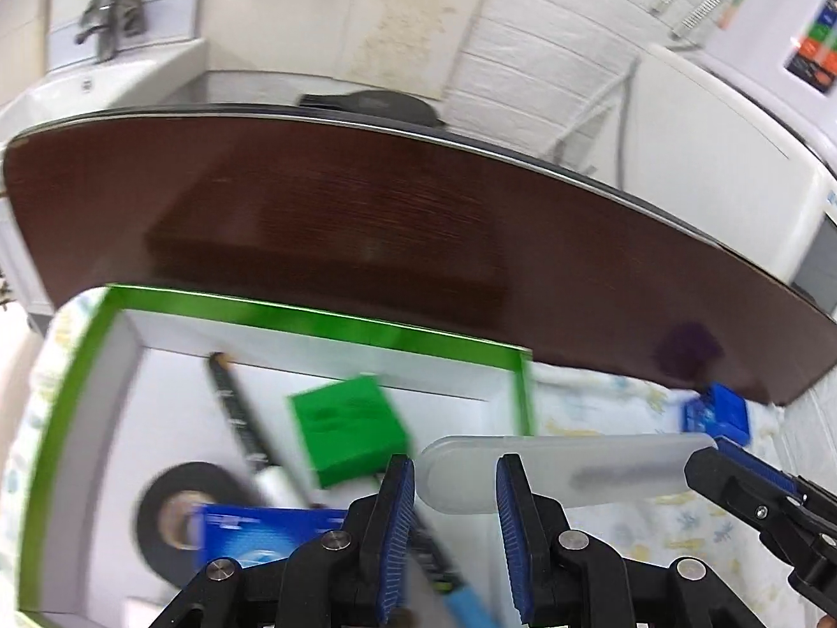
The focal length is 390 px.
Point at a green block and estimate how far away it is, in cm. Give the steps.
Pixel: (350, 428)
Opposite edges: (338, 382), (365, 475)
Apparent span = sqrt((365 - 338)^2 + (475 - 382)^2) = 97 px
True span: about 6.1 cm
Depth = focal length * true span / apparent span = 390 * 6.1 / 97 = 24.5 cm
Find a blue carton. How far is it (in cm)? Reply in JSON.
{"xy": [715, 414], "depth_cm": 32.1}
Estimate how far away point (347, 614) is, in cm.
6.3
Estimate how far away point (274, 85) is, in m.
0.494
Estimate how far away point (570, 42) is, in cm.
49.2
